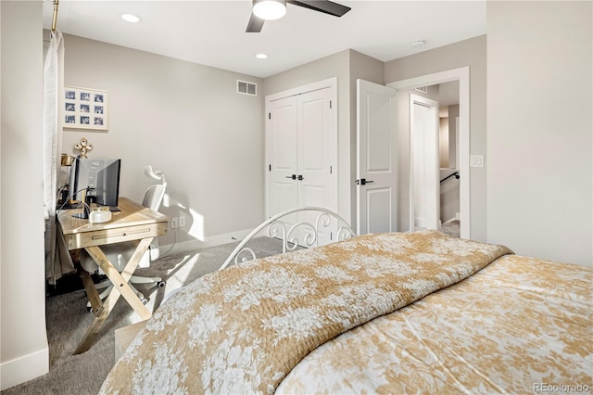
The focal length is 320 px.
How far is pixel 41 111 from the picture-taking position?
168 cm

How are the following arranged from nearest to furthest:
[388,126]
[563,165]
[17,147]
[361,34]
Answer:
[17,147] → [563,165] → [361,34] → [388,126]

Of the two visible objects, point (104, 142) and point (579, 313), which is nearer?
point (579, 313)

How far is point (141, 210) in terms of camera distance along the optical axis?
2641mm

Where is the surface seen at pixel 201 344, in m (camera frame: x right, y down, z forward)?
(-0.26, 0.40, 0.88)

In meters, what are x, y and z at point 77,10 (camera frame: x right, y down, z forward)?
(-1.86, -1.58, 2.72)

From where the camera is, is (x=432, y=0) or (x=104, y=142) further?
(x=104, y=142)

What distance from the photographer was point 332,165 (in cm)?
393

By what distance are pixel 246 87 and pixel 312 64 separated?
110 cm

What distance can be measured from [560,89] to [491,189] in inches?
28.8

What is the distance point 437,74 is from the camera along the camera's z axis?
141 inches

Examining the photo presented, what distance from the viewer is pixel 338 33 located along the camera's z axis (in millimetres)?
3230

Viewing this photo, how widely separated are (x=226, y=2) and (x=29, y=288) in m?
2.39

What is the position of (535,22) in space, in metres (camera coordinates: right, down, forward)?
(1.54, -1.13, 2.08)

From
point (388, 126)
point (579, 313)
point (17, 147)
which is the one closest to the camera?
point (579, 313)

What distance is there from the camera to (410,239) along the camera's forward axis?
5.46ft

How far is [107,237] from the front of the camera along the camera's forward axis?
203 centimetres

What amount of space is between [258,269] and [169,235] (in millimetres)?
3156

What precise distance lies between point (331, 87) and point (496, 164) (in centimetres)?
215

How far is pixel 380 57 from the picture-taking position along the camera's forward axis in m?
3.94

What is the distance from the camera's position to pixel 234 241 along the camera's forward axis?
4641 mm

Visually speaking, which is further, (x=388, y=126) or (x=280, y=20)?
(x=388, y=126)

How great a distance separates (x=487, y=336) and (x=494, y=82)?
6.81 ft
